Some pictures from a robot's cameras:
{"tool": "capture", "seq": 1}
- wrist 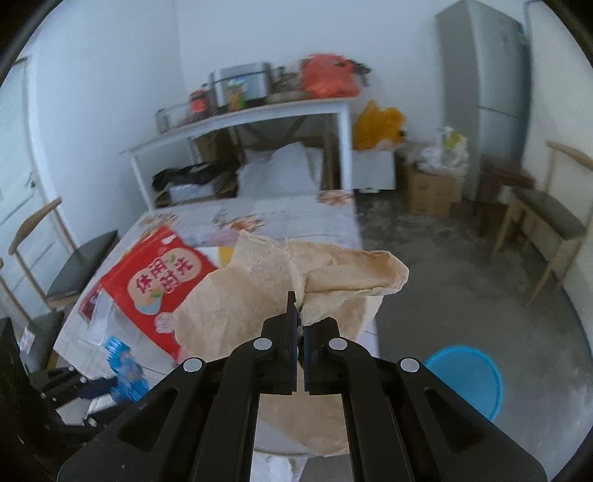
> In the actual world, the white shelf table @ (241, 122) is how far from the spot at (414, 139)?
It's about 1.61 m.
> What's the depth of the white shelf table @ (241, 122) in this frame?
0.83 m from the camera.
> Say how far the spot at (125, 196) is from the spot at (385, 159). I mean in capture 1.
Looks like 2.00 m.
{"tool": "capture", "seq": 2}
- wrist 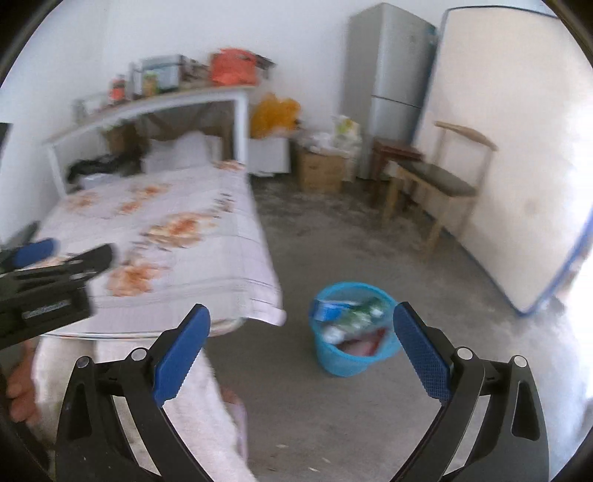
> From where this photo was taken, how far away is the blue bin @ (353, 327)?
About 0.55 m from the camera.
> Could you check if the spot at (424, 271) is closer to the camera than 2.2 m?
Yes.
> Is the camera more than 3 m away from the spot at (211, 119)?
No.
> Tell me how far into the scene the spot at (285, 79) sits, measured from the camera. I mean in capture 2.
Maybe 1.68 m.
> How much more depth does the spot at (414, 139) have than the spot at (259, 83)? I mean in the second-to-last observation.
By about 0.94 m.
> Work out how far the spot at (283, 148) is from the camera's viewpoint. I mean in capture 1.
1.41 m or so.
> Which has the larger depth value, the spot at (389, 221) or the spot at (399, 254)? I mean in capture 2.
the spot at (389, 221)
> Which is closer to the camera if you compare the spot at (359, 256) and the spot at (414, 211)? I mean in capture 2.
That's the spot at (359, 256).
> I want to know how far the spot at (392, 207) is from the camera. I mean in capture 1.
1.47 m, roughly.
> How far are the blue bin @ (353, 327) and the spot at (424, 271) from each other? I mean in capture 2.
That's roughly 0.75 m.
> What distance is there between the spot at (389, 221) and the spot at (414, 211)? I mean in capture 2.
Around 0.38 m.
